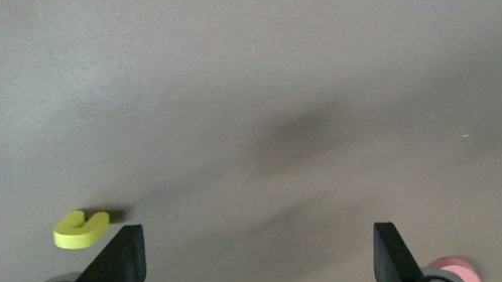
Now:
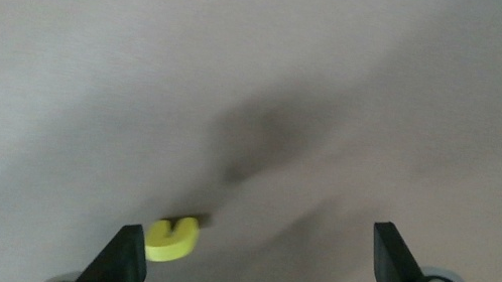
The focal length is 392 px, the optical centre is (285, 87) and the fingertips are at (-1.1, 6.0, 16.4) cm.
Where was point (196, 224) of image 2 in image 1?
[108, 218]
